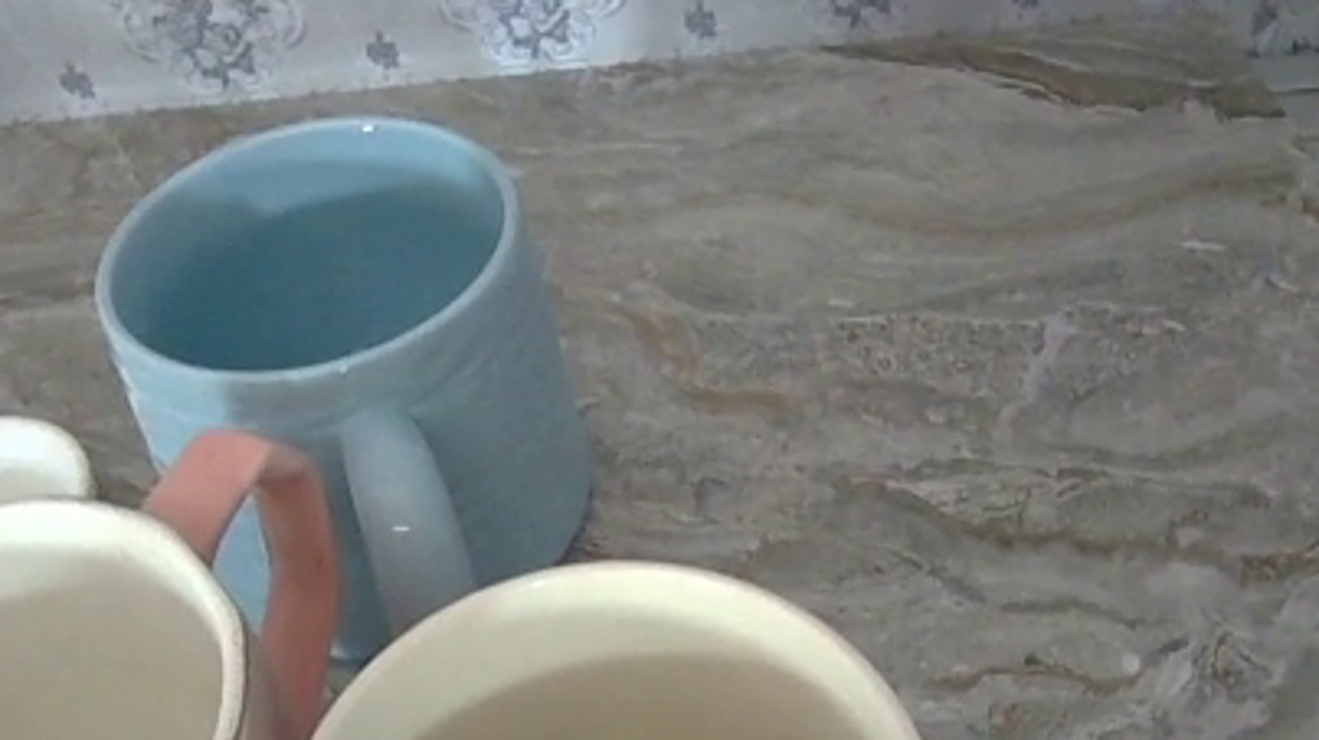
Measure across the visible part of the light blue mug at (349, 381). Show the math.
Physical size ~ 9.0 cm
Endpoints: (156, 461), (549, 299)
Size in the image = sqrt((549 - 156)**2 + (461 - 299)**2) = 425 px
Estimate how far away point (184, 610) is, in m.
0.177
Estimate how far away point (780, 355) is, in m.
0.359
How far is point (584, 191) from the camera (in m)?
0.420
